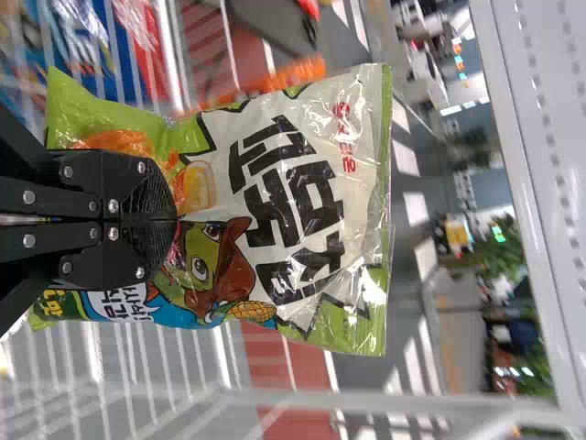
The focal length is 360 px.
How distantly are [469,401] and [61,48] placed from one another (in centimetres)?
55.8

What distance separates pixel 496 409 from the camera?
295 millimetres

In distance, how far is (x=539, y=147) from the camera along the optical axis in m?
0.26

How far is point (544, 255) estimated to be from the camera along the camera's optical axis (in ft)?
0.85

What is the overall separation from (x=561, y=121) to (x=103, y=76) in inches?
18.21

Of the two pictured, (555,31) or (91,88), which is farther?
(91,88)

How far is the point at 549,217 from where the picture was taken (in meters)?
0.26

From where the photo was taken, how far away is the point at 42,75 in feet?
1.34

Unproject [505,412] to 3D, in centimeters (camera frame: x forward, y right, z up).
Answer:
(28.8, 16.8, -15.7)

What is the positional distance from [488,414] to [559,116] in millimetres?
238

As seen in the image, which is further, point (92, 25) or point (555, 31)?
point (92, 25)

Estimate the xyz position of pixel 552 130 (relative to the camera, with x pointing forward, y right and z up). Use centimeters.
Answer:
(25.4, 18.1, 6.2)

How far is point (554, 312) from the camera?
257mm

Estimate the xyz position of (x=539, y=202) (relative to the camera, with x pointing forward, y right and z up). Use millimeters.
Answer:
(259, 175, 11)

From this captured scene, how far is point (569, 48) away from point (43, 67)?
19.90 inches

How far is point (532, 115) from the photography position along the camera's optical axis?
259 millimetres

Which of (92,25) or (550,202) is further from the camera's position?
(92,25)

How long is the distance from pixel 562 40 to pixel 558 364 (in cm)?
23.0

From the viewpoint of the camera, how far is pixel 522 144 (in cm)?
26.2

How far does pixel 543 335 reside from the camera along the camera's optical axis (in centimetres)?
26.2
